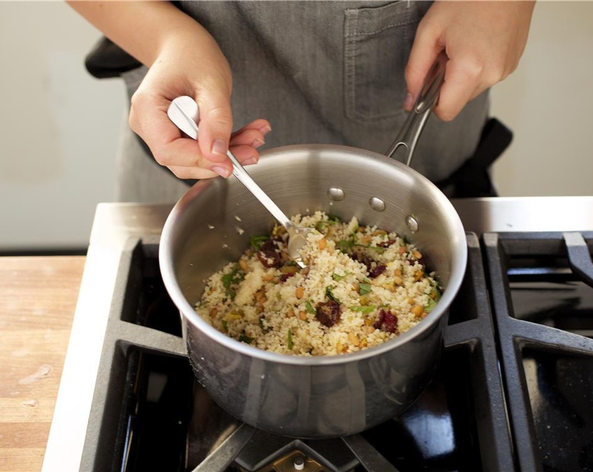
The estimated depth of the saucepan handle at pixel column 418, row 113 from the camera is 69.3 centimeters.
